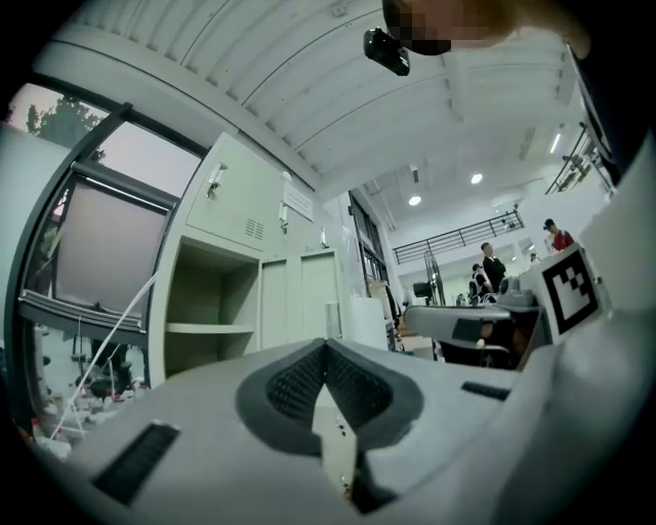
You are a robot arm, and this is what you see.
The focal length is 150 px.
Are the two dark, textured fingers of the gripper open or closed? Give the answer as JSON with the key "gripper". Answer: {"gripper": "closed"}
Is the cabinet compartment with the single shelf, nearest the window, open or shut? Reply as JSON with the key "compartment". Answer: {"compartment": "open"}
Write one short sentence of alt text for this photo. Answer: A fisheye view from a gripper shows pale lockers beside a window, with people in the background of a bright, high-ceilinged room.
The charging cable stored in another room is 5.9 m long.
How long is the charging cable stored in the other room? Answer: The charging cable is 5.9 m long.
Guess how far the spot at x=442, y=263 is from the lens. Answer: 5.3m
